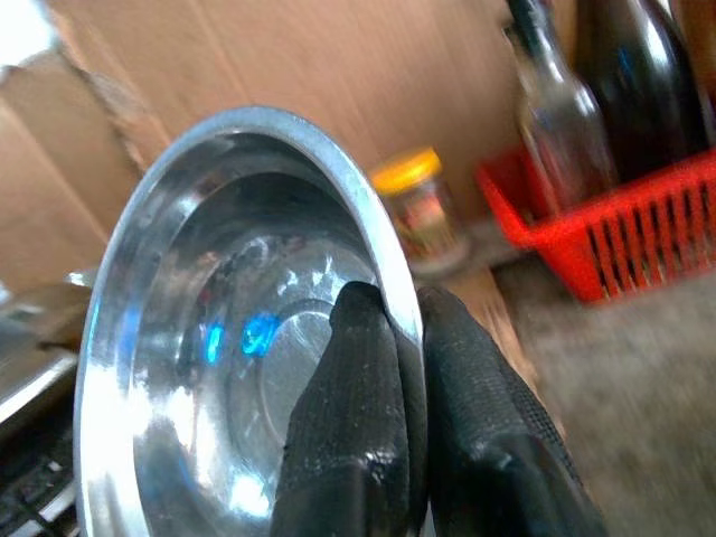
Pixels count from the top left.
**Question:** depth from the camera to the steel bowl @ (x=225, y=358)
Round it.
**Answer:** 18 centimeters

